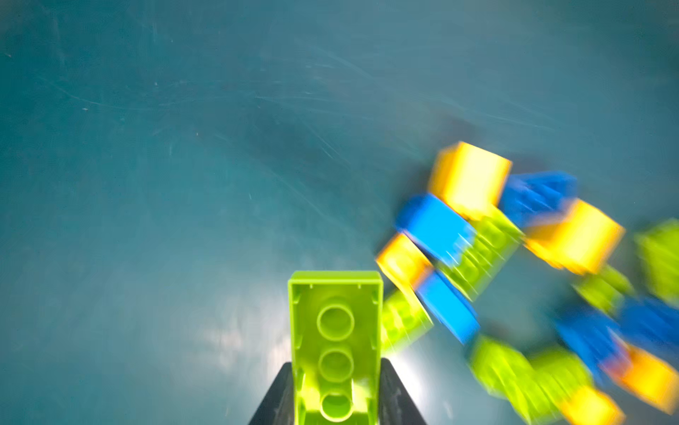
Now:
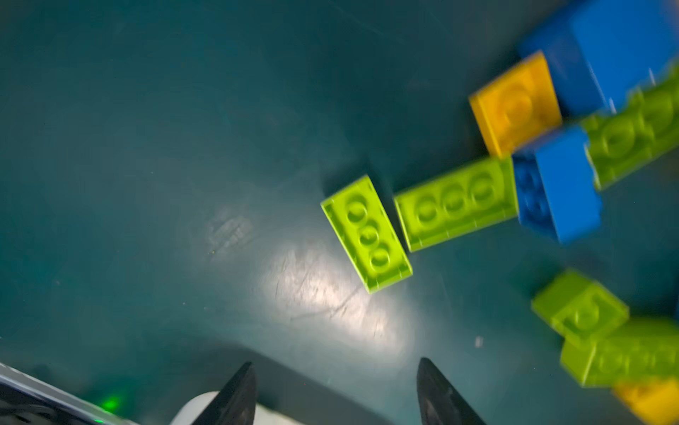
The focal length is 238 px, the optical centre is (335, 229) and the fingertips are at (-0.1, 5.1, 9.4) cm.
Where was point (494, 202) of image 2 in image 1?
[416, 321]
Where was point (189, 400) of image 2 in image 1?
out of view
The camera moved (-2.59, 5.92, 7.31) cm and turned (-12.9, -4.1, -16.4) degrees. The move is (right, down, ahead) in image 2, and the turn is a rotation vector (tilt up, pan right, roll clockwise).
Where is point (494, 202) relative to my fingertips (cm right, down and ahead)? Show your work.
Same point in image 1: (416, 321)
Lens distortion: small
Without the rotation = (416, 321) rotated by (12.9, 4.1, 16.4) degrees = (408, 286)
Disparity in x = 408 - 494 = -86 px
Pixels from centre = 408 - 335 = 73 px
Depth = (focal length · move right - pixels from centre · move ahead) / disparity = (238 · (-2.59) - 73 · 7.31) / (-86) = (-616.42 - 533.63) / (-86) = -1150.05 / (-86) = 13.4 cm
Right of the camera = (x - centre x) · depth / focal length = (494 - 335) · 13.4 / 238 = 9.0 cm
Down from the camera = (y - centre y) · depth / focal length = (202 - 229) · 13.4 / 238 = -1.5 cm
Offset = (right, down, depth) - fingertips = (9.0, -1.5, 13.4) - (-0.1, 5.1, 9.4) = (9.1, -6.6, 4.0) cm
Between the fingers? no
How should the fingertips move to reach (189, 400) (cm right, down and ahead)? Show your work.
Same point in image 1: out of view, so can't triangulate
Estimated depth ≈ 21.9 cm
Right of the camera ≈ -13.5 cm
Down from the camera ≈ 14.6 cm
Offset = (right, down, depth) - fingertips = (-13.5, 14.6, 21.9) - (-0.1, 5.1, 9.4) = (-13.4, 9.5, 12.5) cm
Between the fingers? no
